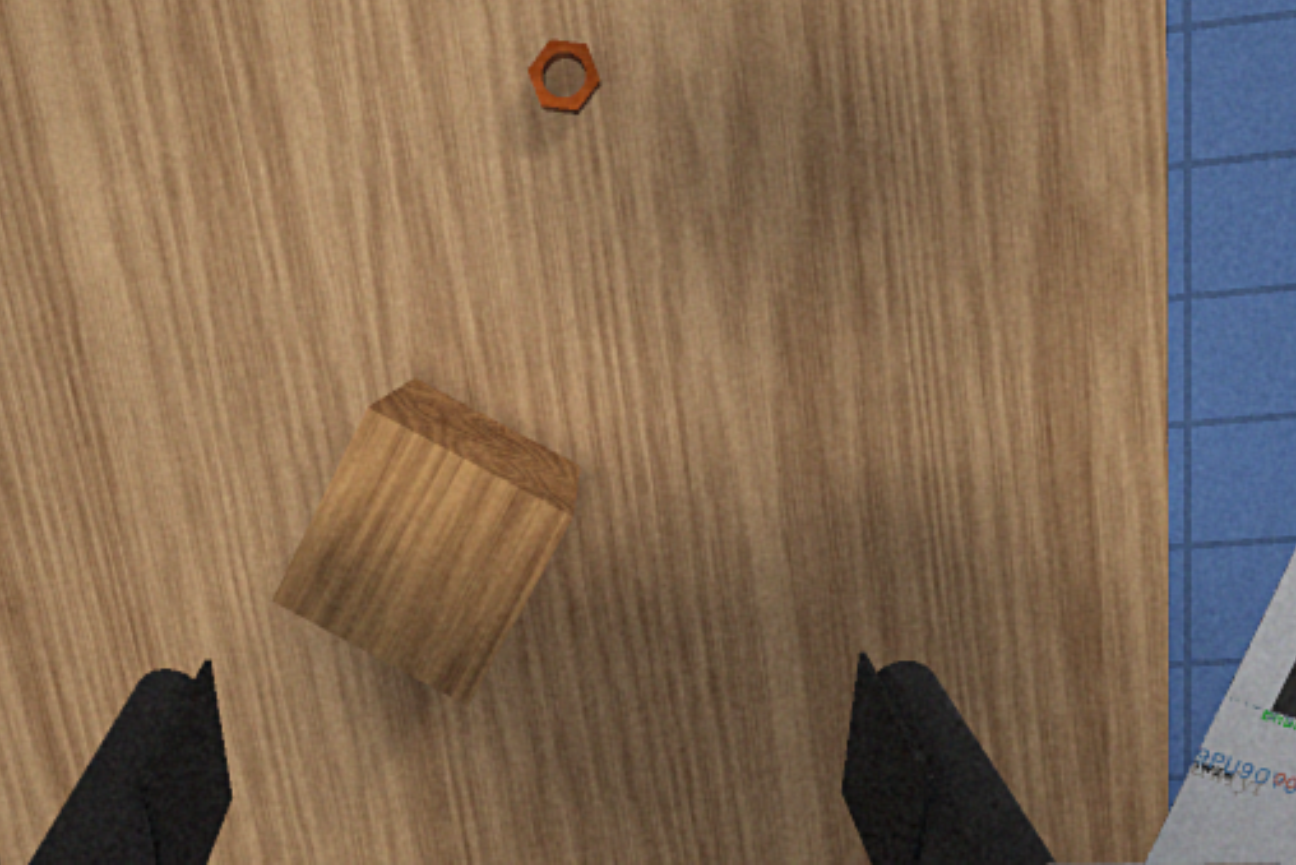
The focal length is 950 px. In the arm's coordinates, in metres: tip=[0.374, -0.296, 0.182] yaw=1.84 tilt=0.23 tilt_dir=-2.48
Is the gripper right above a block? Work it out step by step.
Block: at (432, 537)
Going straight down, the gripper lands at: (570, 506)
Error right in the image ≈ -0.023 m
Error up in the image ≈ 0.005 m, ignoring height (the point only appears below the landing spot because of the viewpoint)
Image right, in the arm's axes = (cos(yaw), sin(yaw)) = (cos(1.84), sin(1.84)) = (-0.266, 0.964)
Image up, in the arm's axes = (-sin(yaw), cos(yaw)) = (-0.964, -0.266)
Move = error right * image right + error up * image up = -0.023 * (-0.266, 0.964) + 0.005 * (-0.964, -0.266) = (0.001, -0.024) m
Target = tip + move = (0.374, -0.296) + (0.001, -0.024) = (0.375, -0.320) m
Distance to move = sqrt(0.001^2 + (-0.024)^2) = 0.024 m
Lined up (within 0.02 m)? 0.024 >= 0.02, so no
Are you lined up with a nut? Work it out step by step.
Nut: at (554, 54)
Going straight down, the gripper lands at: (570, 506)
Error right in the image ≈ -0.003 m
Error up in the image ≈ 0.094 m
Image right, in the arm's axes = (cos(yaw), sin(yaw)) = (cos(1.84), sin(1.84)) = (-0.266, 0.964)
Image up, in the arm's axes = (-sin(yaw), cos(yaw)) = (-0.964, -0.266)
Move = error right * image right + error up * image up = -0.003 * (-0.266, 0.964) + 0.094 * (-0.964, -0.266) = (-0.090, -0.028) m
Target = tip + move = (0.374, -0.296) + (-0.090, -0.028) = (0.284, -0.324) m
Distance to move = sqrt((-0.090)^2 + (-0.028)^2) = 0.094 m
Lined up (within 0.02 m)? 0.094 >= 0.02, so no
